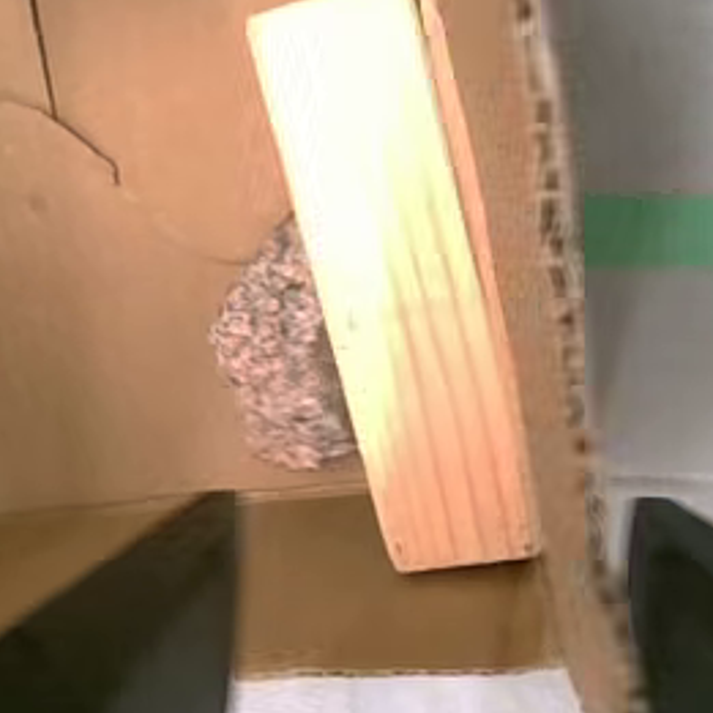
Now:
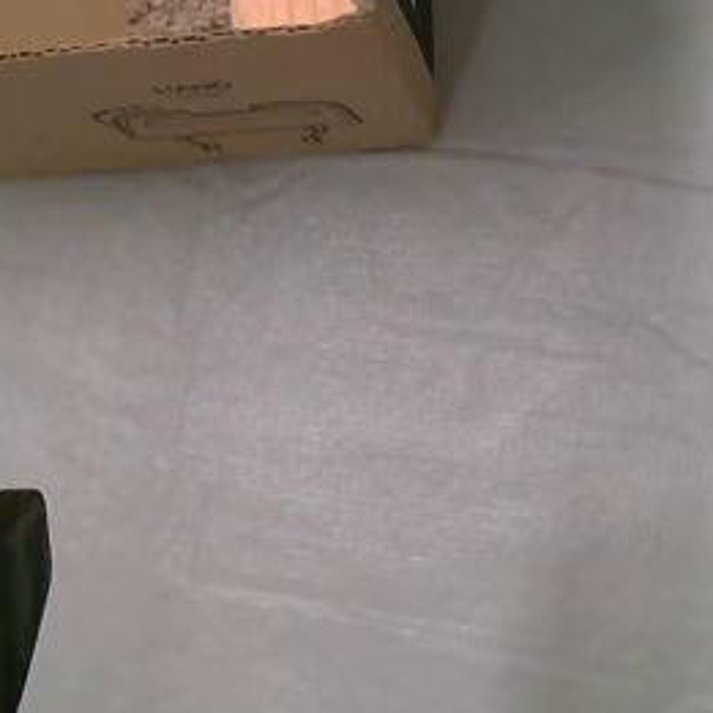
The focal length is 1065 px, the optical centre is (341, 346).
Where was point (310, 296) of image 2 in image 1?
hidden
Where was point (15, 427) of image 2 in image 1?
out of view
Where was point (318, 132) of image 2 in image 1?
hidden
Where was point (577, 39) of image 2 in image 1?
out of view
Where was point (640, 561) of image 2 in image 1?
out of view
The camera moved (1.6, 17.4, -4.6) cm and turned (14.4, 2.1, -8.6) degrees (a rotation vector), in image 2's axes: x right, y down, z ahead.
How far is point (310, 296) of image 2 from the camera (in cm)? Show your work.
Same point in image 1: hidden, so can't triangulate
Depth ≈ 32.0 cm
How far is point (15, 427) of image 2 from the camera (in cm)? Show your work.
Same point in image 1: out of view, so can't triangulate
Depth ≈ 33.6 cm
